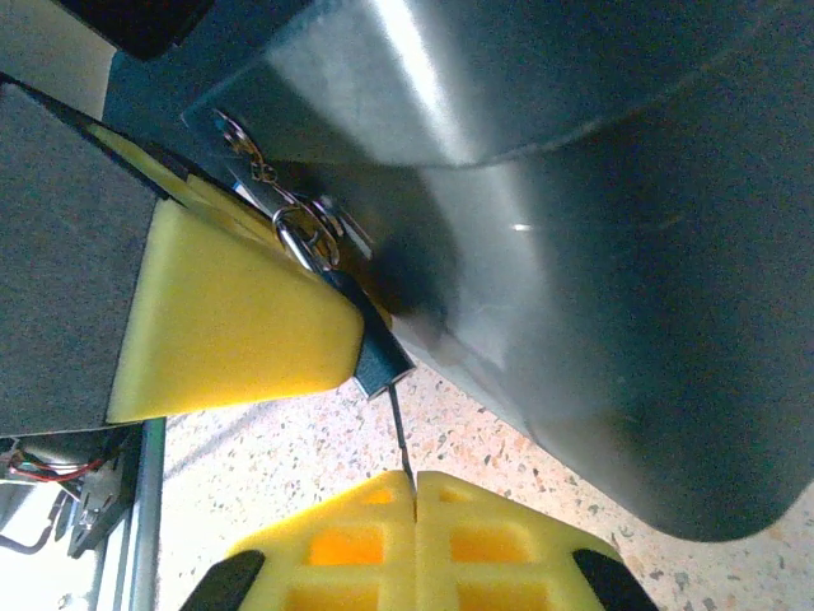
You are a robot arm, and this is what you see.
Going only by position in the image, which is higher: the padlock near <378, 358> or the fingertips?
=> The padlock near <378, 358>.
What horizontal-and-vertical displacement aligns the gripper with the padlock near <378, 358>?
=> Left 0.007 m, then up 0.023 m.
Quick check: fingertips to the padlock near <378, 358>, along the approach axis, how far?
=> 0.012 m.
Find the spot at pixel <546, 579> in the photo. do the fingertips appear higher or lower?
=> Higher.
